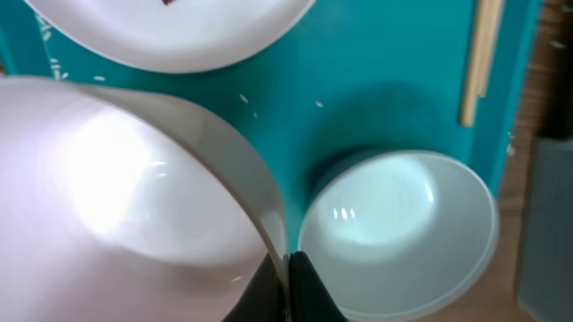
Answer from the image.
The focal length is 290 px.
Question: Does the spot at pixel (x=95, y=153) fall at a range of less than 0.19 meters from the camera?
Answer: yes

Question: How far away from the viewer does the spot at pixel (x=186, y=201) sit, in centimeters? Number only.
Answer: 13.6

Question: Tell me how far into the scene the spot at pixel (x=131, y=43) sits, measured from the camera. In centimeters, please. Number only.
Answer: 16.6

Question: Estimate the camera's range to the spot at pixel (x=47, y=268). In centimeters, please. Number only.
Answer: 11.5

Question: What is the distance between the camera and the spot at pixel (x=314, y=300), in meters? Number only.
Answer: 0.062

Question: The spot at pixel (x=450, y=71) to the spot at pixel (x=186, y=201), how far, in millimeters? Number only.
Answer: 179

